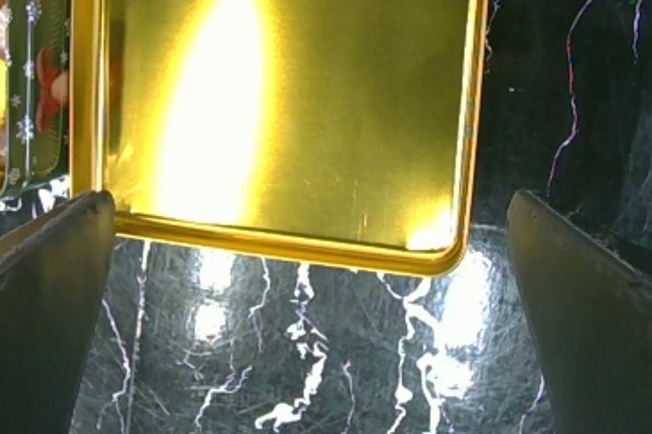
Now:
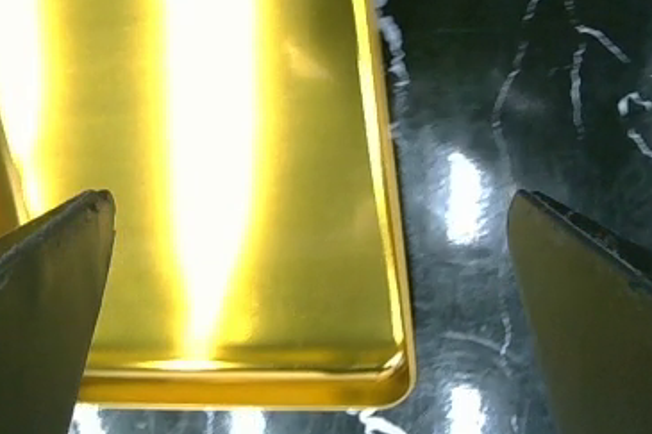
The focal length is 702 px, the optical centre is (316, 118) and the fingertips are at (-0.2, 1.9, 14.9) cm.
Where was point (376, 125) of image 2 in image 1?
[473, 31]
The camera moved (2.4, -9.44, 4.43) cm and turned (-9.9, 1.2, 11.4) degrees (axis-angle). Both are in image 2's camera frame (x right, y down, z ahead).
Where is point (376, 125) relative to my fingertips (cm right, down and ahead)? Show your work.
Same point in image 1: (473, 31)
Lens distortion: small
Corrected for the turn = (473, 31) rotated by (9.9, -1.2, -11.4) degrees = (430, -124)
Parallax in y = -124 - 125 = -249 px
Pixels from centre = -124 - 118 = -242 px
Depth = (focal length × move down - pixels from centre × move ahead) / parallax = (702 × (-9.44) - (-242) × 4.43) / (-249) = (-6626.88 - (-1072.06)) / (-249) = -5554.82 / (-249) = 22.3 cm
Right of the camera = (x - centre x) × depth / focal length = (376 - 316) × 22.3 / 702 = 1.9 cm
Down from the camera = (y - centre y) × depth / focal length = (125 - 118) × 22.3 / 702 = 0.2 cm
Offset = (right, down, depth) - fingertips = (1.9, 0.2, 22.3) - (-0.2, 1.9, 14.9) = (2.1, -1.7, 7.4) cm
Is that point where the fingertips would close? no
